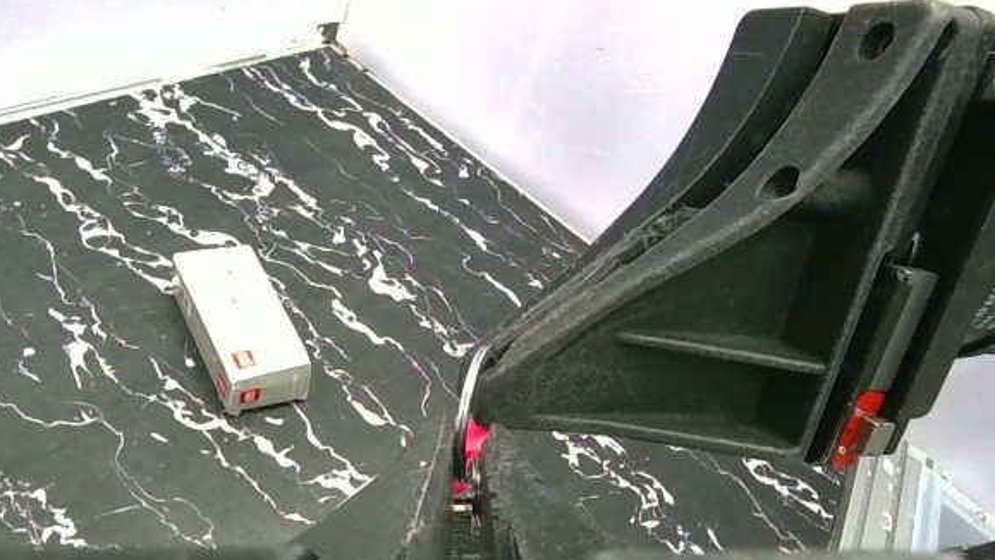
The distance from the camera to the white box comes out to 42.3 centimetres.
To grasp the white box, the gripper must open about 6.0 centimetres.
